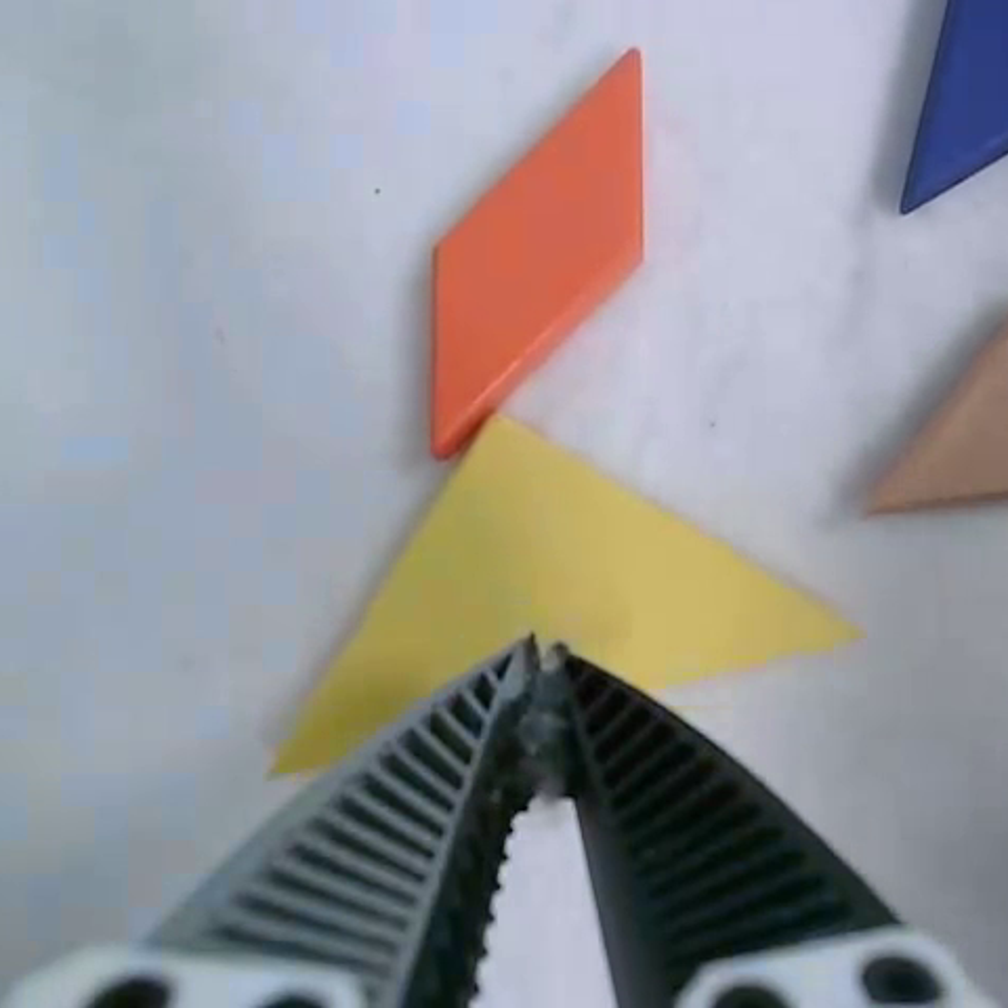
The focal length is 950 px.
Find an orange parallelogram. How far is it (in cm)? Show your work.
Pixel: (540, 253)
Edges: (480, 198), (594, 309)
Span in the image = sqrt((594 - 480)^2 + (309 - 198)^2) = 159 px
Real span: about 2.6 cm
Depth = focal length * real span / span in the image = 950 * 2.6 / 159 = 15.5 cm
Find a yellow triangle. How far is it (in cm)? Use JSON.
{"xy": [559, 578], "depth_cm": 14.6}
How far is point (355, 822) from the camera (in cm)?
9.4
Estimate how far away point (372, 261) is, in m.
0.162
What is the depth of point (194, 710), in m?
0.157
